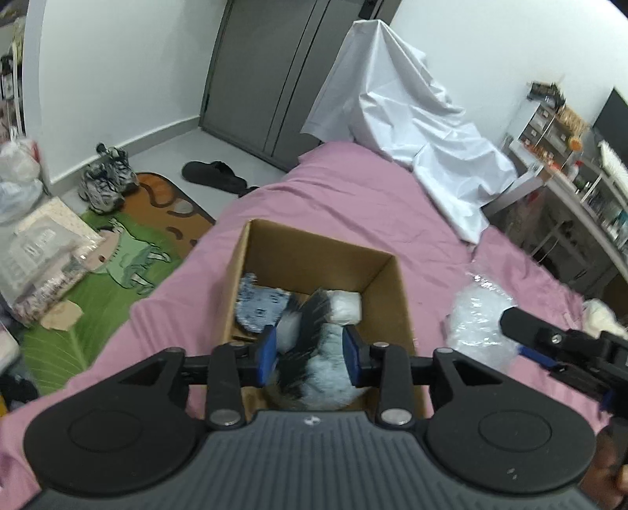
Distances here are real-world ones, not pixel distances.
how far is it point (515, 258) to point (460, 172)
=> about 0.311 meters
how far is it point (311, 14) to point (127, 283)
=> about 1.279 meters
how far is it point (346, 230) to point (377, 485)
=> about 0.430 meters
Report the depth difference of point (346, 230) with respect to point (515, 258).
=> about -0.150 meters
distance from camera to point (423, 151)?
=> about 0.732 meters
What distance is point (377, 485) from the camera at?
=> about 0.040 meters
